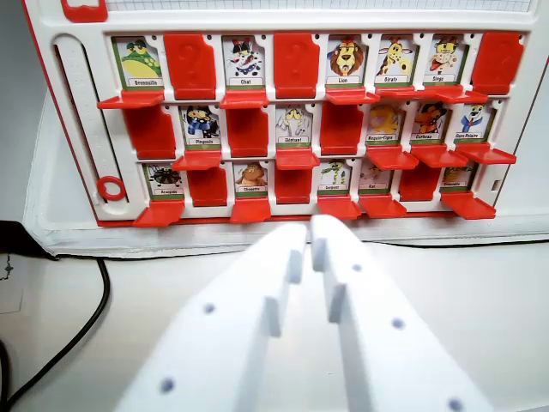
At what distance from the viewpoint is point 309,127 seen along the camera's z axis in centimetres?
21.0

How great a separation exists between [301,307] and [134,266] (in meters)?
0.14

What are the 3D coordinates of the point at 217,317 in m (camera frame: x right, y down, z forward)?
(-0.012, 0.025, 0.060)

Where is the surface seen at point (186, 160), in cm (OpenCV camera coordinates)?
(-6.0, -2.4, 20.1)

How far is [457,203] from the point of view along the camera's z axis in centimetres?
22.4

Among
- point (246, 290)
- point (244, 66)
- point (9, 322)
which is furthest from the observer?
point (9, 322)

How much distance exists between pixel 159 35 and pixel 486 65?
202mm

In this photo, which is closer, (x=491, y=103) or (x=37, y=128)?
(x=491, y=103)

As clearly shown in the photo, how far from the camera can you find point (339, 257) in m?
0.08

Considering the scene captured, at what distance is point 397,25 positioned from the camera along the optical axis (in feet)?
0.58

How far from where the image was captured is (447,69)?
0.634 feet

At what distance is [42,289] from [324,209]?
22.6cm

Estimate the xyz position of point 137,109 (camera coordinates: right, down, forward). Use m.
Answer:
(-0.088, -0.055, 0.191)

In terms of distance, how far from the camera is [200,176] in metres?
0.22

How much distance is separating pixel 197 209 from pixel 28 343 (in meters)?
0.16

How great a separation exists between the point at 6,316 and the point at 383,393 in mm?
289

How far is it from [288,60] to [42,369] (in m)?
0.27

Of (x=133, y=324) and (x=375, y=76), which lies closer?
(x=375, y=76)

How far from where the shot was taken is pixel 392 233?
245mm

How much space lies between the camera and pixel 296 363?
0.713ft

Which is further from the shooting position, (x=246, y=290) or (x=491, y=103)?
(x=491, y=103)

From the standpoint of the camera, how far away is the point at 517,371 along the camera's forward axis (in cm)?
21.7

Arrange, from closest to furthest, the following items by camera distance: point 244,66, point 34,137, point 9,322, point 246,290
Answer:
point 246,290 < point 244,66 < point 9,322 < point 34,137
